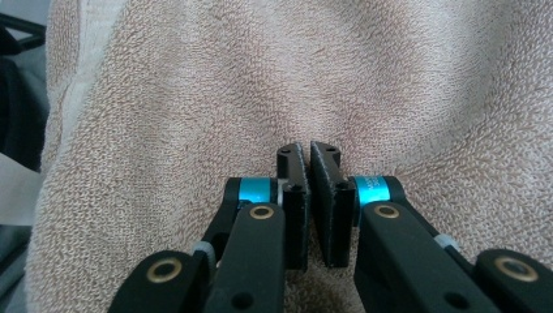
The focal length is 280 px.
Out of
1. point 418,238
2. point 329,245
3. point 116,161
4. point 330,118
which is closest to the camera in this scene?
point 418,238

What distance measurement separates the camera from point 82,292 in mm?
93

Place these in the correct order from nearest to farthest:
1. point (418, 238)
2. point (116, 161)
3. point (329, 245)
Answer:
point (418, 238), point (329, 245), point (116, 161)

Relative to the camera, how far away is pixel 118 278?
0.316 feet

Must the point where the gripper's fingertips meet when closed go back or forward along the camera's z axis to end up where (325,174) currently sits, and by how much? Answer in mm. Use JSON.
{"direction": "back", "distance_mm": 25}

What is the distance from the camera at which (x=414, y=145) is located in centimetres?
13.1

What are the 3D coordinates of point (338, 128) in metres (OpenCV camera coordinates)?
(0.031, -0.014, 0.140)

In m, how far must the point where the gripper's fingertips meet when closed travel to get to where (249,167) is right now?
0.022

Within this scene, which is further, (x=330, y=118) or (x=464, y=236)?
(x=330, y=118)

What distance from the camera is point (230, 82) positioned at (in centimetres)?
13.7

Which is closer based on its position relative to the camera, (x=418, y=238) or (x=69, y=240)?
(x=418, y=238)

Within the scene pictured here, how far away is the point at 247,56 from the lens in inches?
5.83

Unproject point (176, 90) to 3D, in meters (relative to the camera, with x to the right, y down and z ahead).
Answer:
(-0.047, -0.032, 0.135)

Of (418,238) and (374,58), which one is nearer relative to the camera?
(418,238)

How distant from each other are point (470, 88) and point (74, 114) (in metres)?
0.185

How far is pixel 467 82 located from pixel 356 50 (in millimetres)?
56

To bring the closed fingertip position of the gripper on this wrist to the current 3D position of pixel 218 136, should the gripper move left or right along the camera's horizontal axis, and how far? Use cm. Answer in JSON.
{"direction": "left", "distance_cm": 3.4}

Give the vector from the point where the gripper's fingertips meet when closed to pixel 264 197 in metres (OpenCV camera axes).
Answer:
(-0.012, 0.004, -0.028)

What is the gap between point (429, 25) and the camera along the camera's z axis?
147 millimetres

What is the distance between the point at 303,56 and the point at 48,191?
0.132 meters

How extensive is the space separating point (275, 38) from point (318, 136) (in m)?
0.063

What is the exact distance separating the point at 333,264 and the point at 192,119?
8.6 centimetres

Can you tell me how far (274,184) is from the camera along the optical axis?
88mm

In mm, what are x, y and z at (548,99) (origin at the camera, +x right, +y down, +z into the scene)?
(113, -24, 116)

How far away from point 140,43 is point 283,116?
8.1 cm

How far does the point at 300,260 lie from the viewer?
0.277ft

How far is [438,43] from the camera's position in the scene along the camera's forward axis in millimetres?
145
